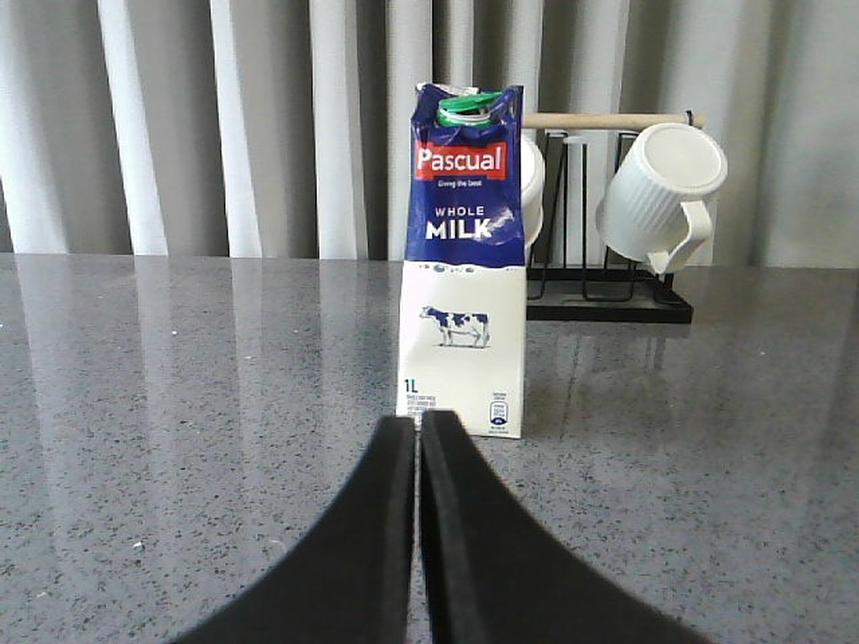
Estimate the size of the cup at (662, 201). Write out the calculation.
Real size ≈ 11.7 cm
Opposite edges: (633, 259), (700, 130)
Size in the image = √((700 - 633)² + (259 - 130)²) = 145 px
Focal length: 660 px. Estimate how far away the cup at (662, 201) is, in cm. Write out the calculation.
Distance from the camera = focal length · real size / size in the image = 660 · 11.7 / 145 = 53.3 cm
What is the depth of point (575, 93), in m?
0.717
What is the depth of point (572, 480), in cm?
34.9
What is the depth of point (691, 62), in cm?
71.2
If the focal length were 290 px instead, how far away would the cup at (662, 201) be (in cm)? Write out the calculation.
Distance from the camera = focal length · real size / size in the image = 290 · 11.7 / 145 = 23.4 cm
